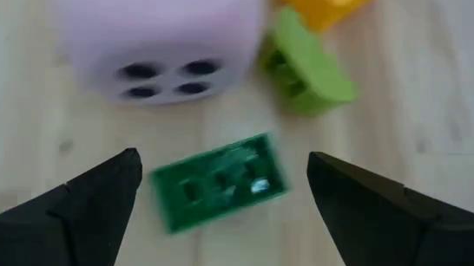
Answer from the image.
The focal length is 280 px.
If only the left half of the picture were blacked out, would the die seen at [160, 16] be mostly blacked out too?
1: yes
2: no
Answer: 1
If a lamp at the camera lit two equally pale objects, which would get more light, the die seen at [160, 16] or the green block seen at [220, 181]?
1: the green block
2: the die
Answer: 2
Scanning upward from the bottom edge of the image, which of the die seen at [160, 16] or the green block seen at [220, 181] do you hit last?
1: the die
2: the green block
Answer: 1
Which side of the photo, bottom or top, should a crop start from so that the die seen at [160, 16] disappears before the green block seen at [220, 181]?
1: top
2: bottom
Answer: 1
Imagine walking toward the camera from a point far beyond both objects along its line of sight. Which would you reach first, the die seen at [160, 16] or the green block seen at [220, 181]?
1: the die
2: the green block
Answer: 2
